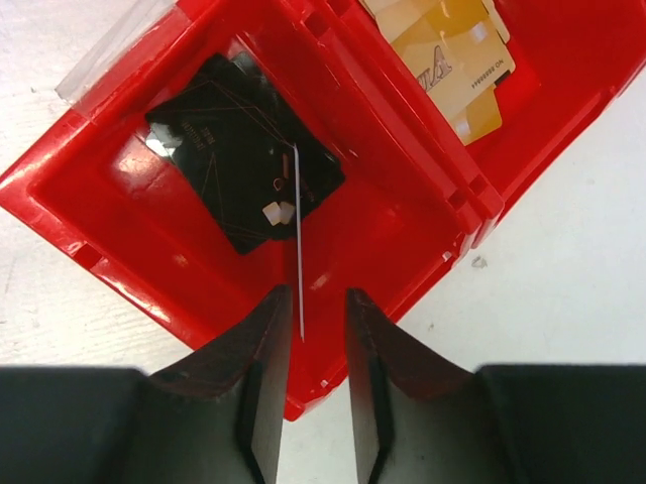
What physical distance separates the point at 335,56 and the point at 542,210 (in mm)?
205

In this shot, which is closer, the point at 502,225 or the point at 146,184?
the point at 146,184

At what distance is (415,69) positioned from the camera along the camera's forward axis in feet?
0.762

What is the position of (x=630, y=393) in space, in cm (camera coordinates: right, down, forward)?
(2.3, 1.1, 3.2)

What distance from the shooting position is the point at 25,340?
0.225m

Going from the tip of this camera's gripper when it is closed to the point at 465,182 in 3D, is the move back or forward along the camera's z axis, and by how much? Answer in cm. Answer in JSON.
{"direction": "forward", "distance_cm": 3.2}

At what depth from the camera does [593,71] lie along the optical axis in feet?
0.751

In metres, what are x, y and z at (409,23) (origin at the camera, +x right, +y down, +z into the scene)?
(0.045, -0.114, 0.227)

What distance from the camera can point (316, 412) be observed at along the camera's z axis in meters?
0.285

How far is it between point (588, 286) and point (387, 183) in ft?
0.679

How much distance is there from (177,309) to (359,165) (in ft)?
0.416

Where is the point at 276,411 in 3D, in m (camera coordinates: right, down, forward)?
(-0.012, 0.045, 0.116)

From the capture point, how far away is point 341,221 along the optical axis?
0.254 m

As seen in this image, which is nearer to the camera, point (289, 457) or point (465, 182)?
point (465, 182)

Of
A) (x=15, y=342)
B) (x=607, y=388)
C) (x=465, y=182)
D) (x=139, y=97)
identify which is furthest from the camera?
(x=15, y=342)

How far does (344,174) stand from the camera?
246 mm

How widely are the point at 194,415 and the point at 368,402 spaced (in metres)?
0.052

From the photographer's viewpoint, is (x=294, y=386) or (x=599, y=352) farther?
(x=599, y=352)

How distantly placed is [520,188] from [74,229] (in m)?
0.218

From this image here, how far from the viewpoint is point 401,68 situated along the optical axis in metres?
0.163

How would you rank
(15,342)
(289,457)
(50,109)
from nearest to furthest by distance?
(50,109) < (15,342) < (289,457)

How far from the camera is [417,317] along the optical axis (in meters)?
0.289

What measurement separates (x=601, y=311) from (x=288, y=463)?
0.859 feet

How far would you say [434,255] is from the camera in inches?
9.26

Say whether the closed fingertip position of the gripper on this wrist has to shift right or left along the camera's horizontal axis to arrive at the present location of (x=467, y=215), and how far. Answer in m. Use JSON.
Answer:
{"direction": "right", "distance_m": 0.065}

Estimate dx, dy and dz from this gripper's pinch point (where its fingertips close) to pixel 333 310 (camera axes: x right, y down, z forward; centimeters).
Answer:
(0.8, 2.2, 10.7)

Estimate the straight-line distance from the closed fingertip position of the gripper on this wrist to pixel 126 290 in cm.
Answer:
6.7
